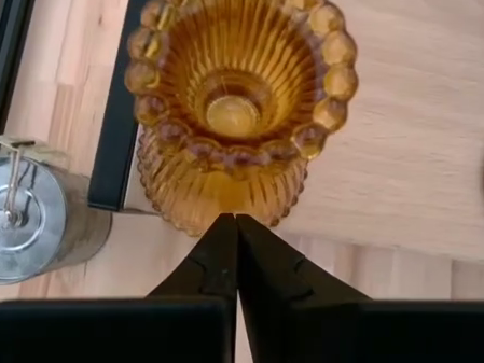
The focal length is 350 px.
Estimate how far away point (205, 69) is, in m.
0.095
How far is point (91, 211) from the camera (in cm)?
24.3
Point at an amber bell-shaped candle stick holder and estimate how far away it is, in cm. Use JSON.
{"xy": [240, 78], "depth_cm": 9.8}
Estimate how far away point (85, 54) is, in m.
0.311
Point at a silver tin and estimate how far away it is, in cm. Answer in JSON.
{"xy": [1, 253], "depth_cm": 20.4}
